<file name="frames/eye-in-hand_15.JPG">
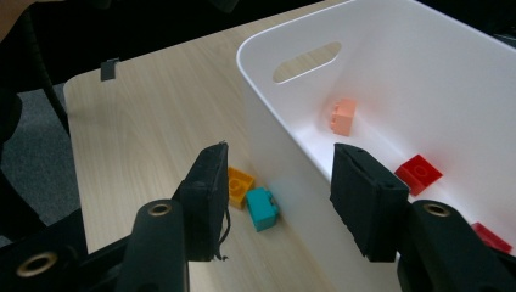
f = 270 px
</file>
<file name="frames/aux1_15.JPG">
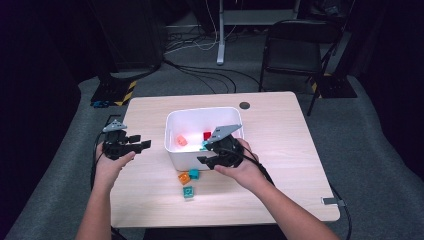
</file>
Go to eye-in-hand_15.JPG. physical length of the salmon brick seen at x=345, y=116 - 1.7 inches
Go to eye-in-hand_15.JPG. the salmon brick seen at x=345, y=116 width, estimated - 0.9 inches
